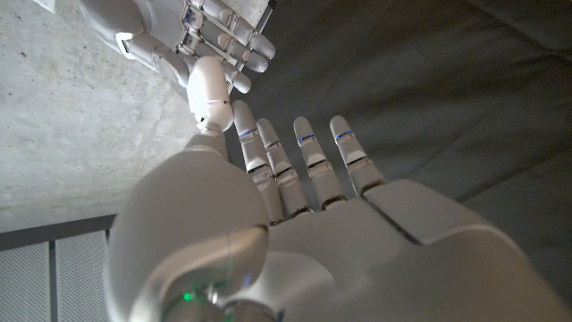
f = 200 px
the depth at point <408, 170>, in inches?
Its depth is about 17.4 in.
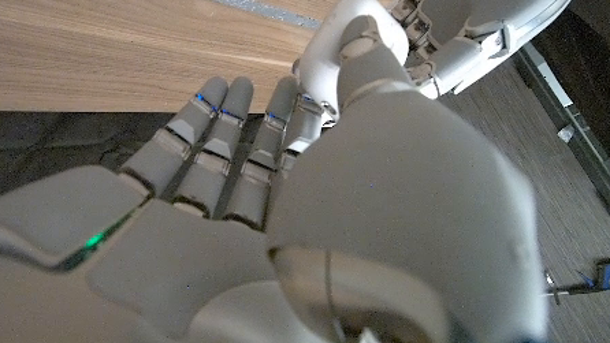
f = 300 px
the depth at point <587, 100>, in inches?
Its depth is about 56.7 in.
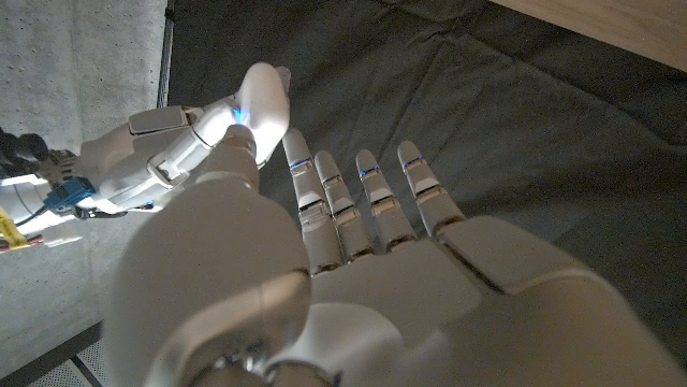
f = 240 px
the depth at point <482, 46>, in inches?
Its depth is about 17.2 in.
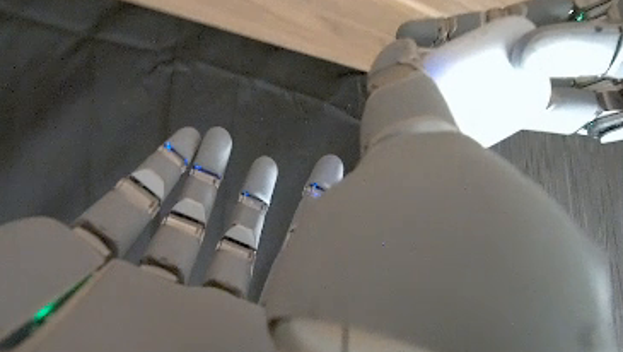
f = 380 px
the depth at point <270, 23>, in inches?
Its depth is about 22.4 in.
